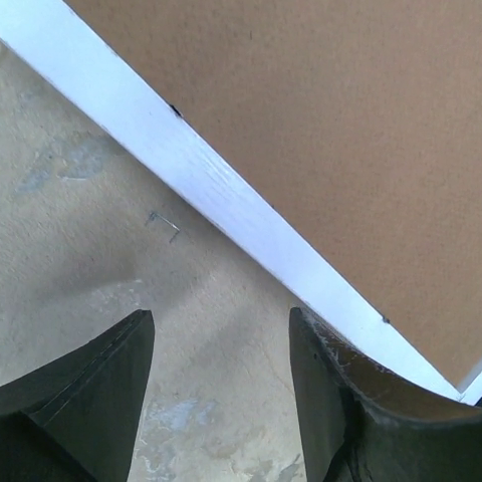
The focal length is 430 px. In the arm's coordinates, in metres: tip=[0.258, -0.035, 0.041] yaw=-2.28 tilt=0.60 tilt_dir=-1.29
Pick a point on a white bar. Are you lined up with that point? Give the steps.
White bar: at (41, 29)
Spot straight below the gripper: (197, 281)
Error right in the picture ≈ -0.046 m
Error up in the picture ≈ 0.089 m
Picture right, in the arm's axes = (cos(yaw), sin(yaw)) = (cos(-2.28), sin(-2.28)) = (-0.651, -0.759)
Picture up, in the arm's axes = (-sin(yaw), cos(yaw)) = (0.759, -0.651)
Move = error right × picture right + error up × picture up = -0.046 × (-0.651, -0.759) + 0.089 × (0.759, -0.651) = (0.097, -0.023) m
Goal = tip + move = (0.258, -0.035) + (0.097, -0.023) = (0.355, -0.058) m
Length of the move = √(0.097² + (-0.023)²) = 0.100 m
Lined up (within 0.02 m)? 0.100 ≥ 0.02, so no
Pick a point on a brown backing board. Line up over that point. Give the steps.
Brown backing board: at (440, 130)
Spot straight below the gripper: (197, 281)
Error right in the picture ≈ 0.100 m
Error up in the picture ≈ 0.060 m
Picture right, in the arm's axes = (cos(yaw), sin(yaw)) = (cos(-2.28), sin(-2.28)) = (-0.651, -0.759)
Picture up, in the arm's axes = (-sin(yaw), cos(yaw)) = (0.759, -0.651)
Move = error right × picture right + error up × picture up = 0.100 × (-0.651, -0.759) + 0.060 × (0.759, -0.651) = (-0.020, -0.115) m
Goal = tip + move = (0.258, -0.035) + (-0.020, -0.115) = (0.238, -0.150) m
Length of the move = √((-0.020)² + (-0.115)²) = 0.117 m
Lined up before moving (within 0.02 m)? 0.117 ≥ 0.02, so no
